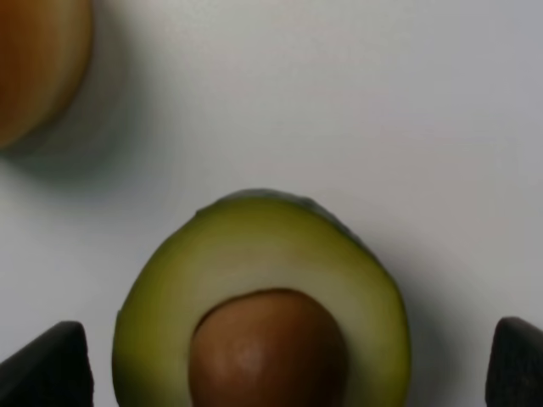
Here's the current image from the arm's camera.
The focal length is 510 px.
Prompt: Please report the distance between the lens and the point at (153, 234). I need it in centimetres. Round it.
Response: 15cm

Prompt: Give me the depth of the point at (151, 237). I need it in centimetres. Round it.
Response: 15cm

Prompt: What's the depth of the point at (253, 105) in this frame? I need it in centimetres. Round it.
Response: 14cm

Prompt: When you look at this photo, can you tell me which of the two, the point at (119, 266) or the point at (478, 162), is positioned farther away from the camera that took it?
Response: the point at (119, 266)

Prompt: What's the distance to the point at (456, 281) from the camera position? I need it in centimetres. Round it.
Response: 13cm

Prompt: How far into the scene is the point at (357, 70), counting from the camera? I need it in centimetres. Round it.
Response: 13cm

